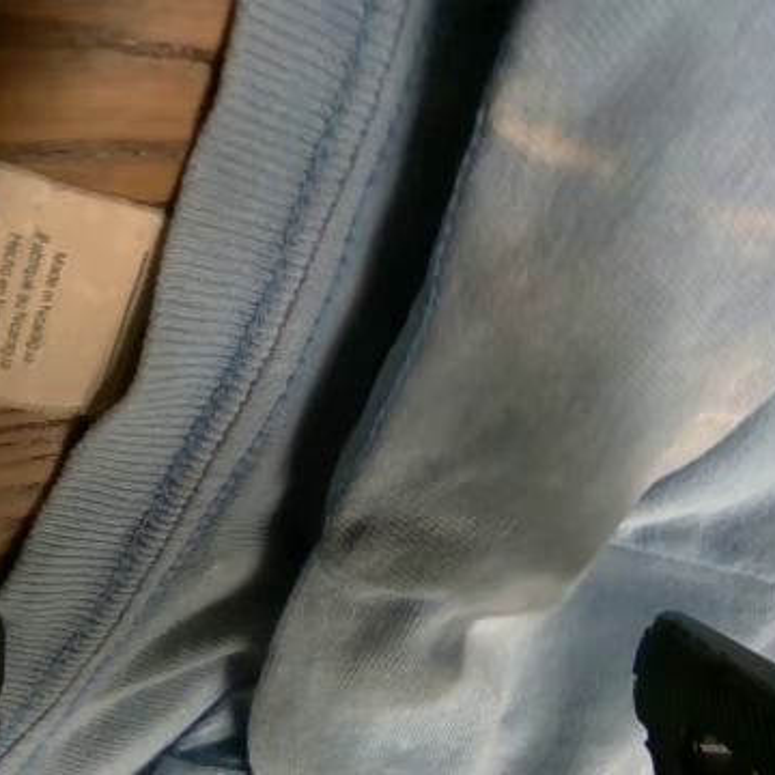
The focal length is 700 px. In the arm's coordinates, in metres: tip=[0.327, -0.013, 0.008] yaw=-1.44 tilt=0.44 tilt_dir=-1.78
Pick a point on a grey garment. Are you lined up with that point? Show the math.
Grey garment: pixel (677, 431)
Spot straight below the gripper: (297, 599)
Offset right in the picture ≈ 0.049 m
Offset up in the picture ≈ 0.026 m
Picture right, in the arm's axes = (cos(yaw), sin(yaw)) = (cos(-1.44), sin(-1.44)) = (0.130, -0.991)
Picture up, in the arm's axes = (-sin(yaw), cos(yaw)) = (0.991, 0.130)
Move = offset right × picture right + offset up × picture up = 0.049 × (0.130, -0.991) + 0.026 × (0.991, 0.130) = (0.032, -0.045) m
Target = tip + move = (0.327, -0.013) + (0.032, -0.045) = (0.359, -0.058) m
Length of the move = √(0.032² + (-0.045)²) = 0.055 m
Lined up (within 0.02 m)? 0.055 ≥ 0.02, so no
